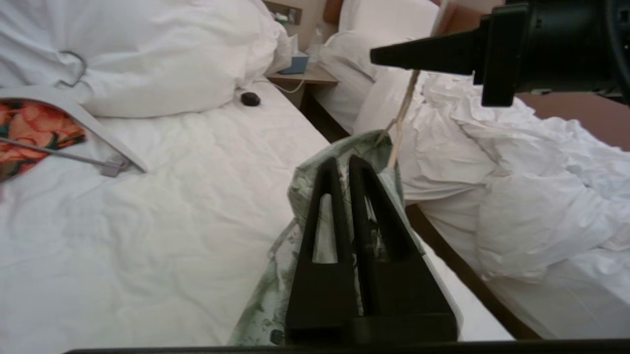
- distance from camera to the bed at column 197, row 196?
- About 61.8 centimetres from the camera.
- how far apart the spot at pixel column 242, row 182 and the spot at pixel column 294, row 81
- My estimate is 99.1 centimetres.
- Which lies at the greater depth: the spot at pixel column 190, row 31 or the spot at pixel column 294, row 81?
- The spot at pixel column 294, row 81.
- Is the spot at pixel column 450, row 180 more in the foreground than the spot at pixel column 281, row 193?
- No
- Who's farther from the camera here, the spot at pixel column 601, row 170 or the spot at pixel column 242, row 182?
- I think the spot at pixel column 601, row 170.
